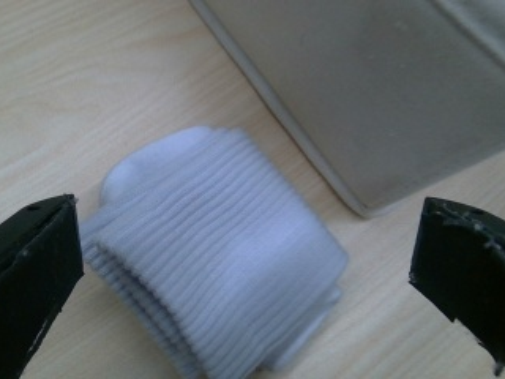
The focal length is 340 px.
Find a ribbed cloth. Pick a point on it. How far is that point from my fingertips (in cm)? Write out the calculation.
Where the fingertips would meet: pixel (243, 212), depth ≈ 11.4 cm
Ribbed cloth: pixel (210, 248), depth ≈ 13.1 cm
Forward = object depth - fingertip depth = 13.1 - 11.4 = 1.7 cm
Right of the fingertips ≈ -1.1 cm
Down from the fingertips ≈ 1.5 cm
Straight-line distance = √(forward² + right² + down²) = √(1.7² + (-1.1)² + 1.5²) = 2.5 cm
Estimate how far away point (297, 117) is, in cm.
16.7
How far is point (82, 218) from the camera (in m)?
0.160
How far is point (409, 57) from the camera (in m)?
0.097
